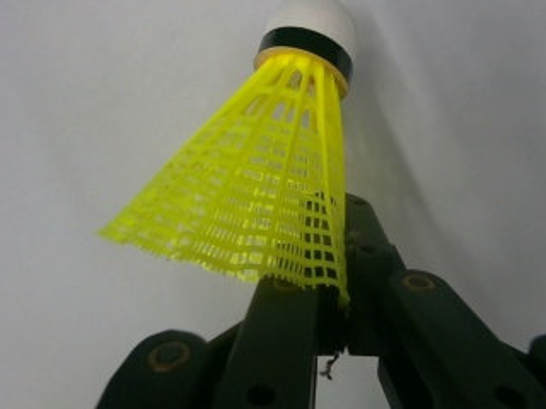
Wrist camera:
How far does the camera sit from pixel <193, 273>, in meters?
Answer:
Around 0.150 m.
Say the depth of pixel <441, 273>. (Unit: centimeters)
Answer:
Around 12.8 cm.
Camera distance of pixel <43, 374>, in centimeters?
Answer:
Around 17.2 cm.
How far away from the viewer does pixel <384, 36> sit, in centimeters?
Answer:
Around 12.5 cm.
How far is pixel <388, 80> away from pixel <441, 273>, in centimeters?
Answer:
Around 7.0 cm.
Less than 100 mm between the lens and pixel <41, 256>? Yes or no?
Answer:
No.
